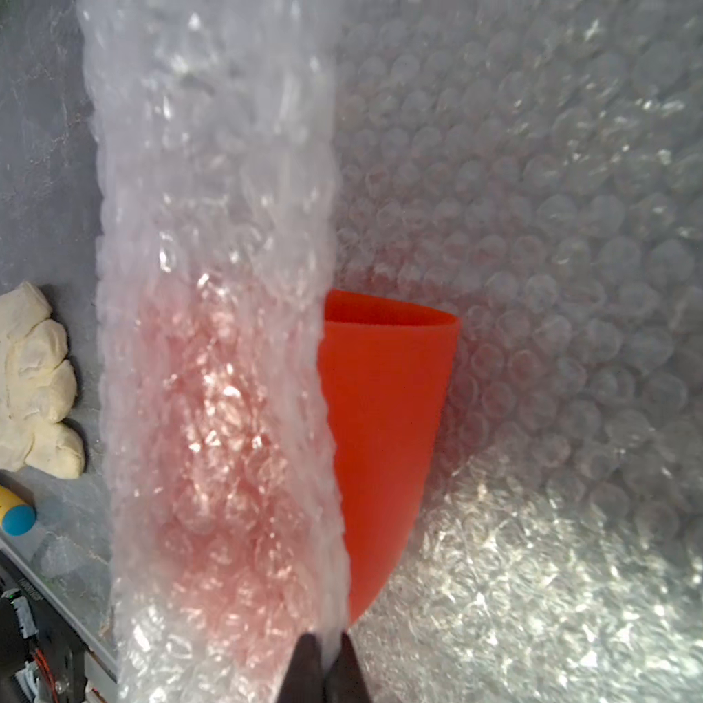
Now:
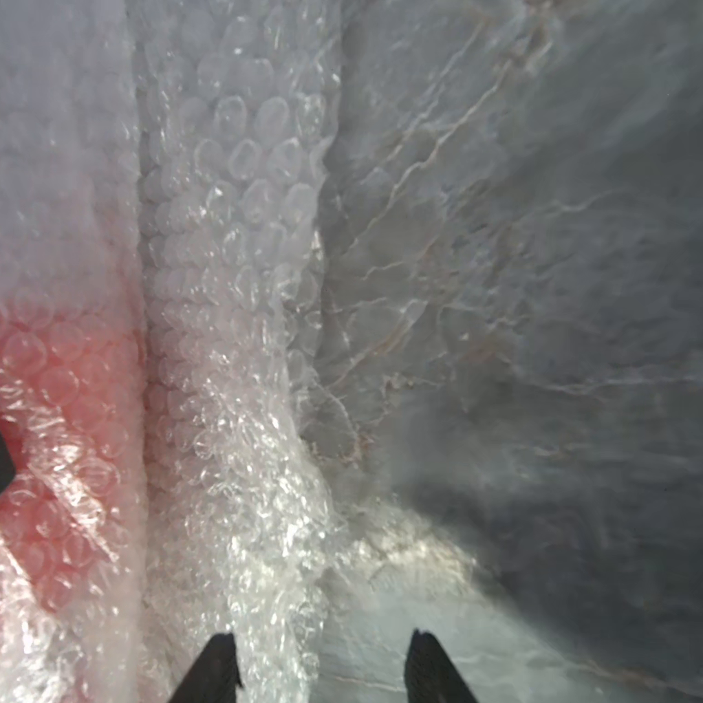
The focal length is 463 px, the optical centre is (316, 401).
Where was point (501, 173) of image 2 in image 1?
out of view
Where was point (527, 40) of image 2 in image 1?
out of view
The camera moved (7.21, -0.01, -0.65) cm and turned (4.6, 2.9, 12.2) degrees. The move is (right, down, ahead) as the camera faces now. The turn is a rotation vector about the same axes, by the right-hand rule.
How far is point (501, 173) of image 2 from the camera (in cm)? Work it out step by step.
Same point in image 1: out of view, so can't triangulate
Estimated depth ≈ 9.1 cm
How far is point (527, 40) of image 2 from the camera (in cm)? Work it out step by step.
Same point in image 1: out of view, so can't triangulate
Estimated depth ≈ 8.5 cm
